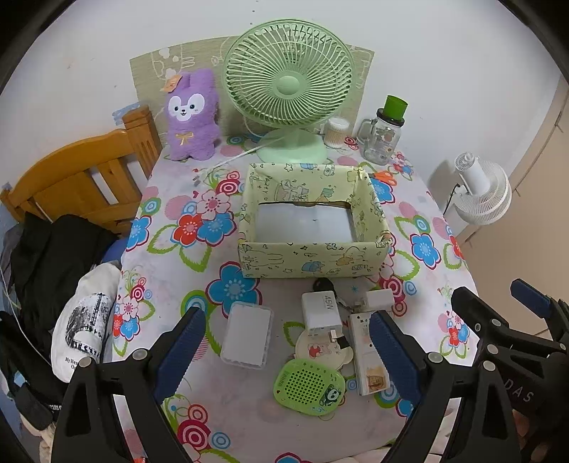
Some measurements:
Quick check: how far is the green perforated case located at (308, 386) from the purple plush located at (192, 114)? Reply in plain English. roughly 55 centimetres
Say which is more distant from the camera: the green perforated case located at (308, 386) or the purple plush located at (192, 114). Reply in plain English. The purple plush, it's more distant.
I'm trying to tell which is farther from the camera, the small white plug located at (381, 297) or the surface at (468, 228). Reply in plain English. The surface at (468, 228), by depth.
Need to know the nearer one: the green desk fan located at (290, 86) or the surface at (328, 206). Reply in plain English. The green desk fan located at (290, 86) sits closer.
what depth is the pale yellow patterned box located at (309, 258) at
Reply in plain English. I'd estimate 27 centimetres.
